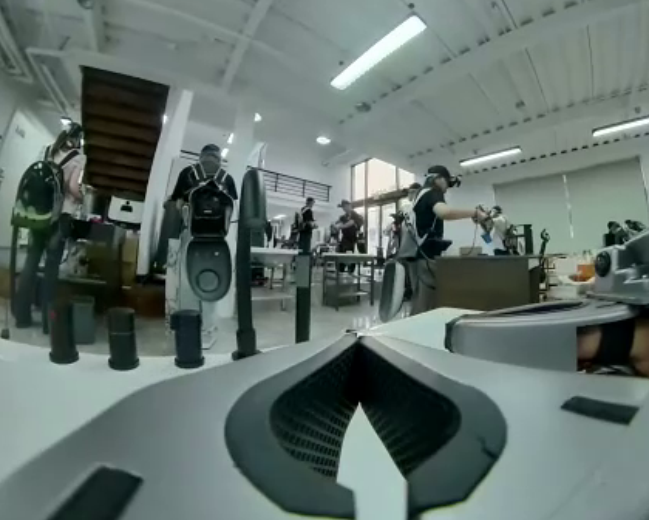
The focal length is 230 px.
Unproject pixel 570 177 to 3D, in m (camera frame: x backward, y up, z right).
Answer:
(-3.083, 1.519, 5.182)

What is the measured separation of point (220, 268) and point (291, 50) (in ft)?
7.583

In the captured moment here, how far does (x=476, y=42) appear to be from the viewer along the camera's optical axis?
1357 millimetres

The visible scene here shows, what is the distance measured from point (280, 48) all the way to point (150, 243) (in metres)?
2.639

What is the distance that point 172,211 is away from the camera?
2.472m

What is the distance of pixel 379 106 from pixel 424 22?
5.111 feet

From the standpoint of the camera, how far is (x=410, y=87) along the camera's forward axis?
7.168ft

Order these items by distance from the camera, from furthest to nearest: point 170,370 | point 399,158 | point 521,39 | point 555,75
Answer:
point 399,158
point 555,75
point 521,39
point 170,370

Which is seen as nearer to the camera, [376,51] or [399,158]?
[376,51]

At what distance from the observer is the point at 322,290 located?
141.03 inches

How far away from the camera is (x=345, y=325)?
2.580 meters

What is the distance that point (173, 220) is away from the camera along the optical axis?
2470mm

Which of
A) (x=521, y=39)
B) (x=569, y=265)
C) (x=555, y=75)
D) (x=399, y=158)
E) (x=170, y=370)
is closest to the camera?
(x=170, y=370)

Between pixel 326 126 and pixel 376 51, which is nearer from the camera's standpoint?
pixel 376 51

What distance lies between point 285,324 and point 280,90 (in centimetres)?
293.4

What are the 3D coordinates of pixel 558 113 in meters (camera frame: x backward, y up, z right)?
(-1.926, 2.005, 3.397)

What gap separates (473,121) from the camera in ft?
9.027

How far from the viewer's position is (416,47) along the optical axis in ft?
5.325

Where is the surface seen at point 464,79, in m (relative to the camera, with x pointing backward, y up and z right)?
(-1.932, 2.119, 1.636)

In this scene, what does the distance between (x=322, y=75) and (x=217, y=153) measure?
1652mm

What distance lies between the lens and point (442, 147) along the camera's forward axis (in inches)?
147.77

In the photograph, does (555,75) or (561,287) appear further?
(561,287)

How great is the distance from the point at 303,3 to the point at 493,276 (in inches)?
100.00
